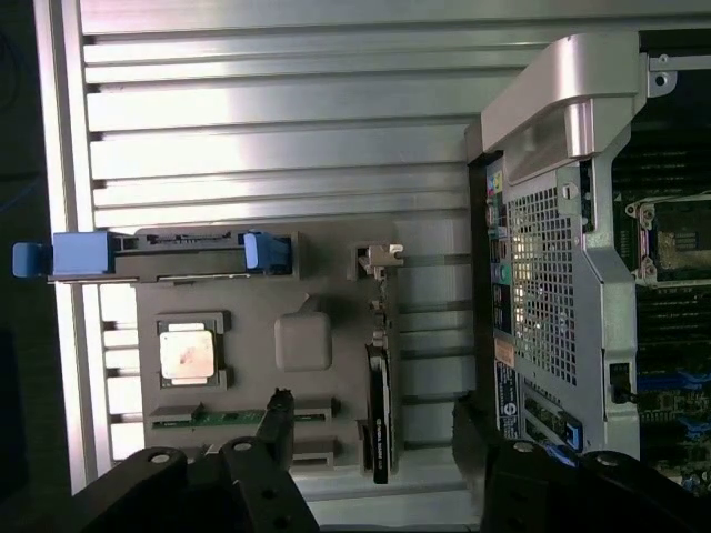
depth at point (106, 243) (meters): 0.209
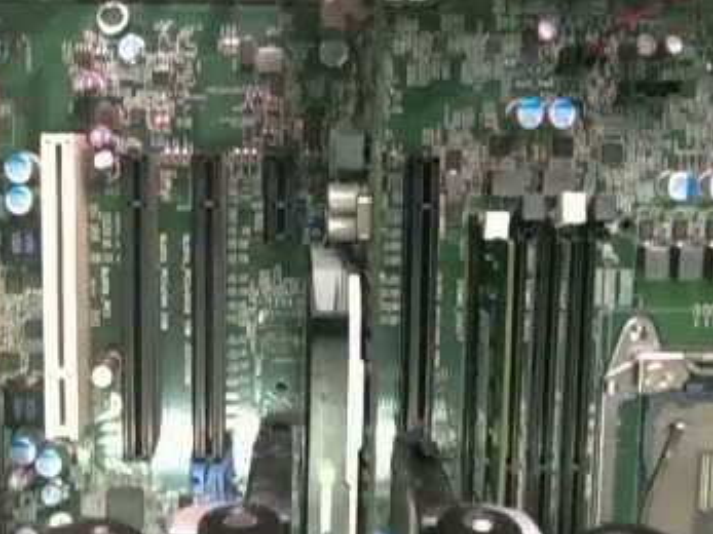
depth at point (434, 204) (meters): 0.236
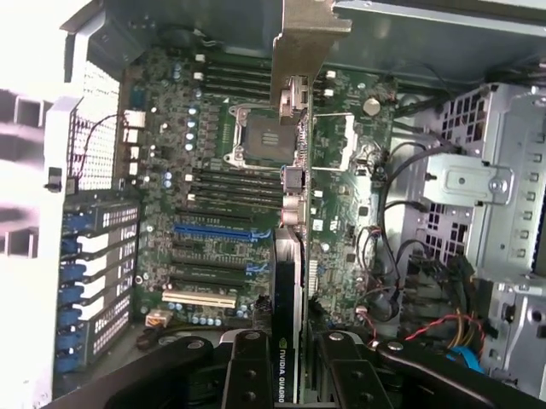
depth at point (321, 224) (meters): 0.403
